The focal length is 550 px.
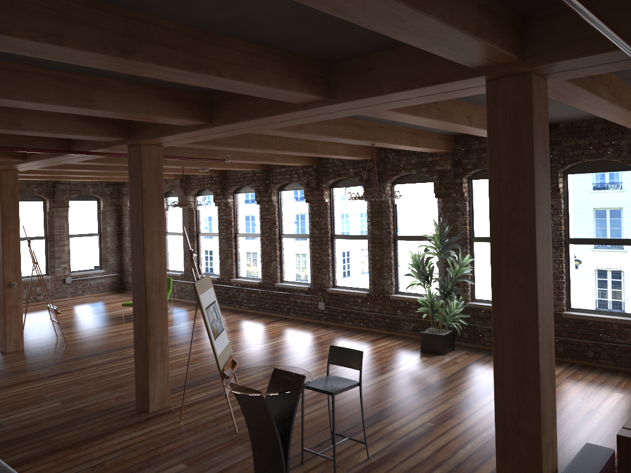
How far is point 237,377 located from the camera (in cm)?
449

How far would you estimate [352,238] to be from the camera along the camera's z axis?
1047 centimetres

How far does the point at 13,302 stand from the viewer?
9263mm

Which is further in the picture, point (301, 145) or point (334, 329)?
point (334, 329)

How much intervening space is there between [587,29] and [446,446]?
3.91 m

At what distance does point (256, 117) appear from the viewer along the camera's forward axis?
4.73 meters

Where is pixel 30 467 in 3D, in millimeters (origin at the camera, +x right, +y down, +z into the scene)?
(-2609, 2344, 4997)

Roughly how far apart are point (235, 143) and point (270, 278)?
5.09 metres

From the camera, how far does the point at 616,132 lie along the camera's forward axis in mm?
7241

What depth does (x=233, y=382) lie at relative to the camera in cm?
436

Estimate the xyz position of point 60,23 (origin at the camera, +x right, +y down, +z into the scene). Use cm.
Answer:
(-123, -91, 264)

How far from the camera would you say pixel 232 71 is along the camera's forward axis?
3446 mm

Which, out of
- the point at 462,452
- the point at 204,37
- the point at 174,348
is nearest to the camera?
the point at 204,37

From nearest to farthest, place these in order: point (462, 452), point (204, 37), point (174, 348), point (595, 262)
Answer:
1. point (204, 37)
2. point (462, 452)
3. point (595, 262)
4. point (174, 348)

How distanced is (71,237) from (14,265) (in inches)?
234

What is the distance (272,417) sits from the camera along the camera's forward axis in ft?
13.9

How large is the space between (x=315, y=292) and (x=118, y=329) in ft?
12.9

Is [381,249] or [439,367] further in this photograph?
[381,249]

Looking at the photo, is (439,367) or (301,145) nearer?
(439,367)

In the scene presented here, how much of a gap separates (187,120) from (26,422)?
394cm

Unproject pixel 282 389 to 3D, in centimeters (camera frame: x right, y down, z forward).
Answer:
(-25, 136, 417)

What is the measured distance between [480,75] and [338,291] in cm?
755

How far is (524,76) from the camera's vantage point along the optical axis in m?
3.32
